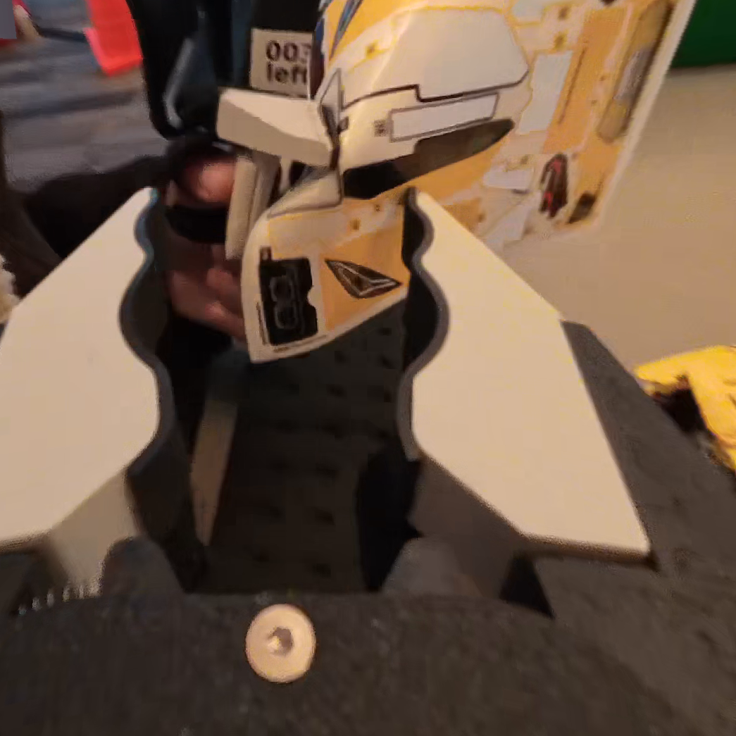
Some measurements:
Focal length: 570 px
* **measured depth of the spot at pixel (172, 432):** 0.076 m
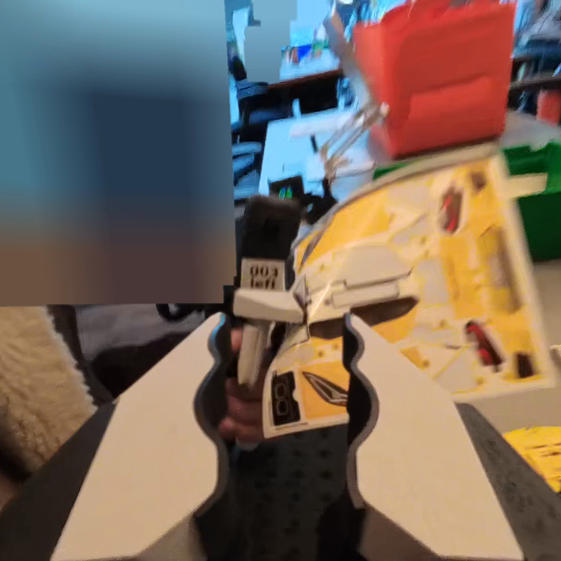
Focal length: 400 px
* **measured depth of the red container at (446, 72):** 0.995 m
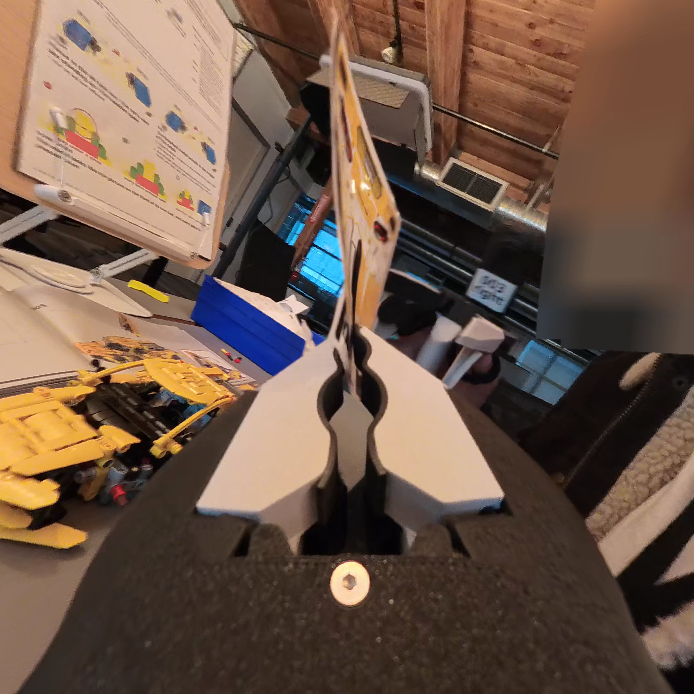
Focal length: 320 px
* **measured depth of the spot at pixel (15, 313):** 0.316 m
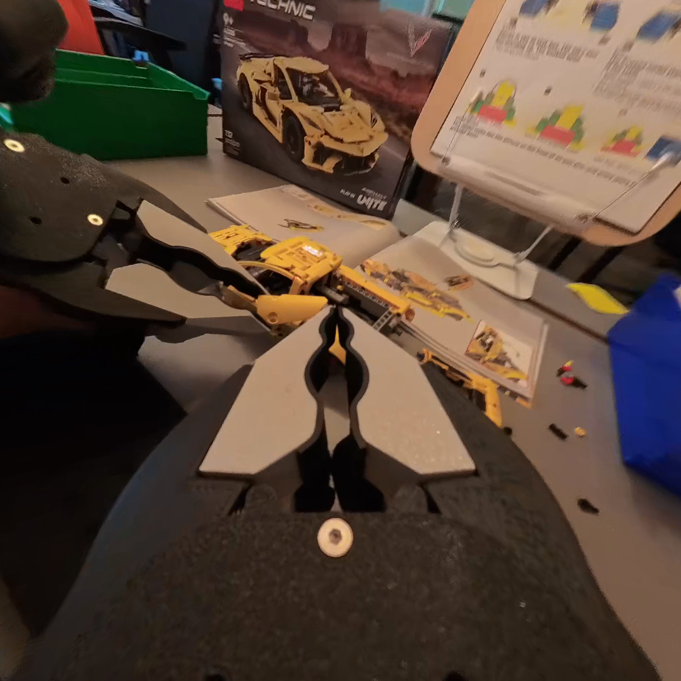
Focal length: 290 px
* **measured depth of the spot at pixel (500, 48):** 0.369 m
